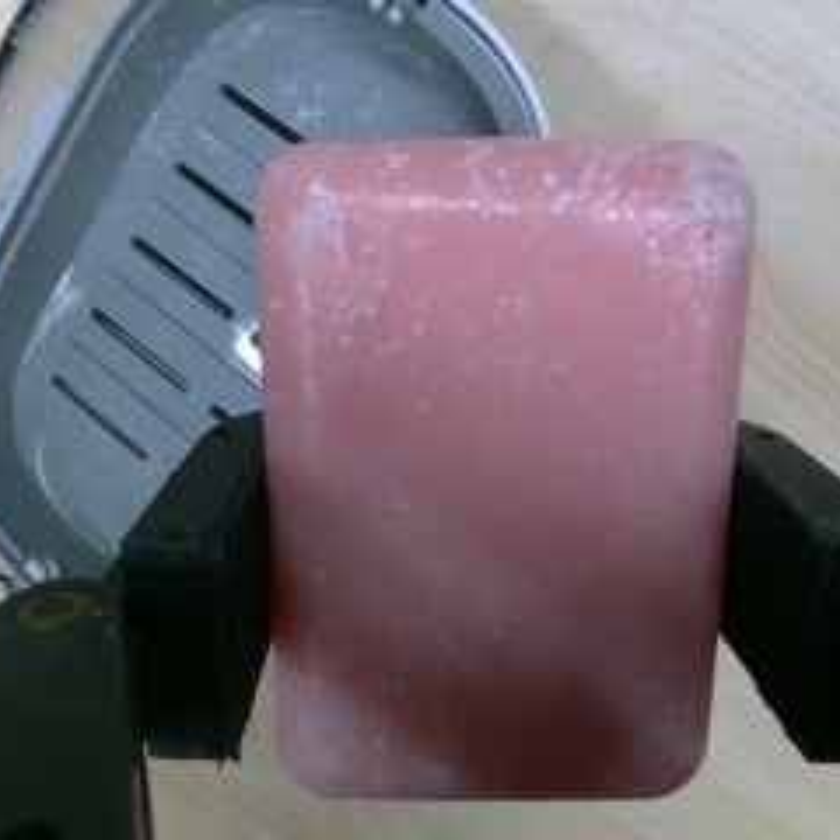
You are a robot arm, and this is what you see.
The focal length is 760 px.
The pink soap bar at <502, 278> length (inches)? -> 2.8 in
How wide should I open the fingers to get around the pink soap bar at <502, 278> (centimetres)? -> 4.8 cm
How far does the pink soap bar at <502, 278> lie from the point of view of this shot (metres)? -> 0.073 m
